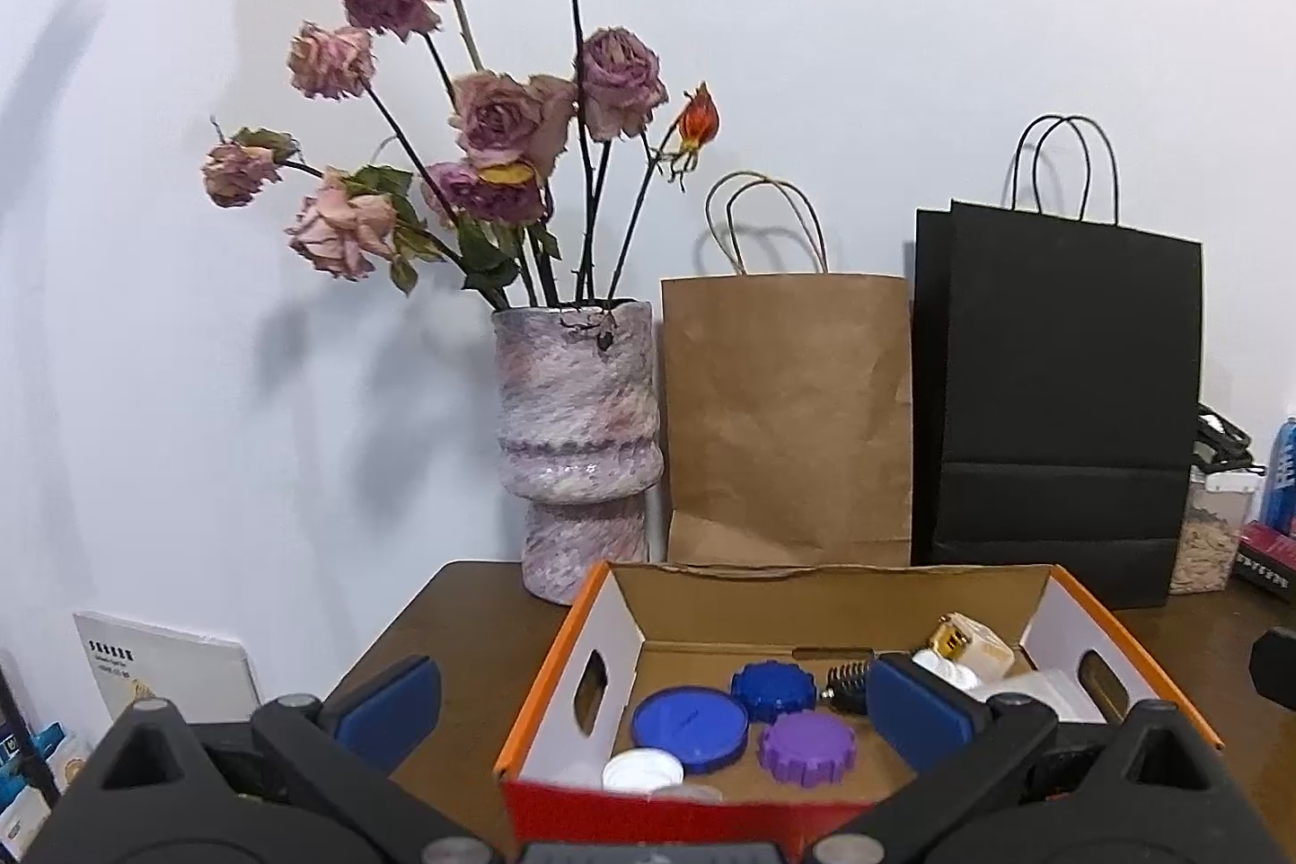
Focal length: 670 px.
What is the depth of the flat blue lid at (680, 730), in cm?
38.4
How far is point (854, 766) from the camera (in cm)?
33.9
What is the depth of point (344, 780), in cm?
7.1
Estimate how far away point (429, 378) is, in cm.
62.1
